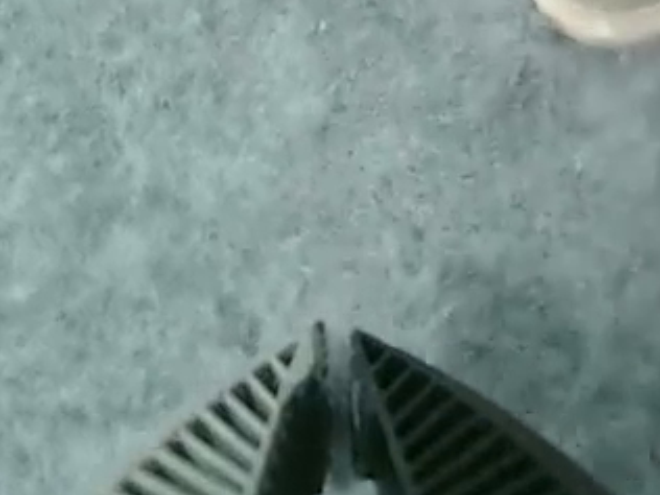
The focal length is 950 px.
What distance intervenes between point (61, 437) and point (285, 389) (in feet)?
0.24

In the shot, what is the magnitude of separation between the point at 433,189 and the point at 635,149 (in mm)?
36

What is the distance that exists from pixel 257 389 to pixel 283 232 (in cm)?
6.1

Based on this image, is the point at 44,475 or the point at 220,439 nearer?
the point at 220,439

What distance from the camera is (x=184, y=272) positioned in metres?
0.17

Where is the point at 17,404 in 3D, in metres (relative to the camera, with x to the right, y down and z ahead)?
(-0.054, 0.027, 0.173)

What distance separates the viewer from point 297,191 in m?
0.17

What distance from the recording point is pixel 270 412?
108mm

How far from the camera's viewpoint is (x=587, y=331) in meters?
0.15

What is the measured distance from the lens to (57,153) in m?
0.19

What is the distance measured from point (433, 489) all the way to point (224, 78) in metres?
0.11

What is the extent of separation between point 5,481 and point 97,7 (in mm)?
93

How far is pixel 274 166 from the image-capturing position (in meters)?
0.17

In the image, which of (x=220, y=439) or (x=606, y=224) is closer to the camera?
(x=220, y=439)

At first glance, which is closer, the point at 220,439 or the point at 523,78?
the point at 220,439

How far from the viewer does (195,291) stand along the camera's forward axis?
17.2cm

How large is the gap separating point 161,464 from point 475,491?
0.104 ft

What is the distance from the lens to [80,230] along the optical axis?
181 mm

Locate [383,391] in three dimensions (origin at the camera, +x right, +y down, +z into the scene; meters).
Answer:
(0.006, 0.017, 0.114)

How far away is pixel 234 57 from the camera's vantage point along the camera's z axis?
184mm

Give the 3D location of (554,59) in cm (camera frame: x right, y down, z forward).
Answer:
(4.0, -3.4, 16.7)
